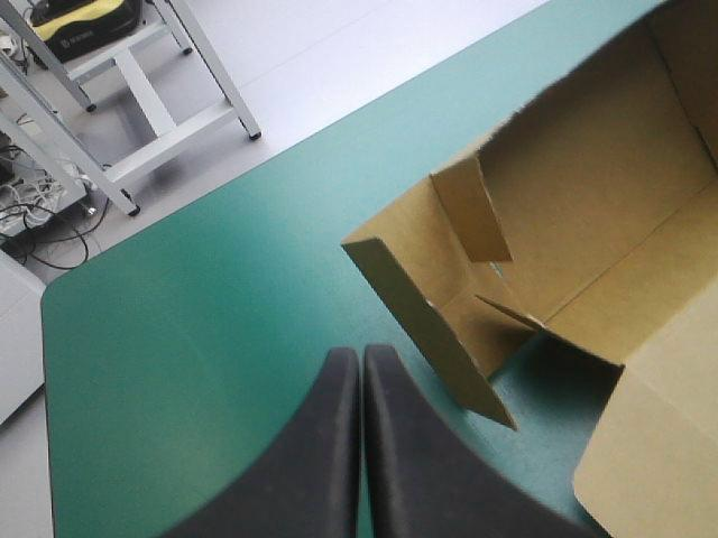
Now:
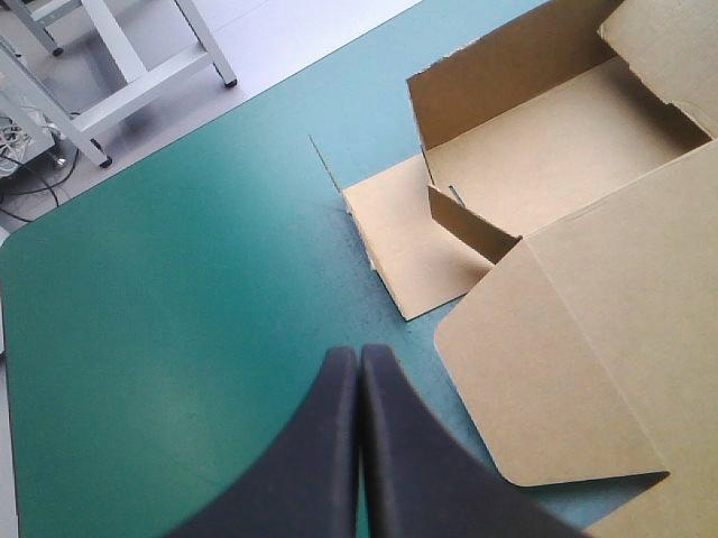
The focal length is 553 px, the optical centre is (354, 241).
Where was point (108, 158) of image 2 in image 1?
[136, 207]
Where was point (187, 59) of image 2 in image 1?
[215, 114]
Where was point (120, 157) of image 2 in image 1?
[148, 206]
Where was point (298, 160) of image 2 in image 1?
[323, 211]
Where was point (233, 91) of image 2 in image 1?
[257, 143]
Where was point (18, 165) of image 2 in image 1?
[51, 214]
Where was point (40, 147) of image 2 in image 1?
[73, 197]
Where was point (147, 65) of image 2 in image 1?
[176, 120]
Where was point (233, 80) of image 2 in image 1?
[257, 132]
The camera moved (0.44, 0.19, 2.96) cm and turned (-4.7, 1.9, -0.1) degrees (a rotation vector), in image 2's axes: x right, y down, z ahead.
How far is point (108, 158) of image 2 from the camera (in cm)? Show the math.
Same point in image 1: (136, 207)
Lens distortion: small
Corrected for the turn = (136, 207) rotated by (4.7, -1.9, 0.1) degrees = (113, 160)
Disparity in x = 113 - 108 = 5 px, too small to triangulate
Depth by eye ~ 215.5 cm
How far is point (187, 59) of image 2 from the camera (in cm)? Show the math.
Same point in image 1: (215, 114)
Lens distortion: small
Corrected for the turn = (215, 114) rotated by (4.7, -1.9, 0.1) degrees = (192, 64)
Disparity in x = 192 - 187 = 5 px, too small to triangulate
Depth by eye ~ 207.9 cm
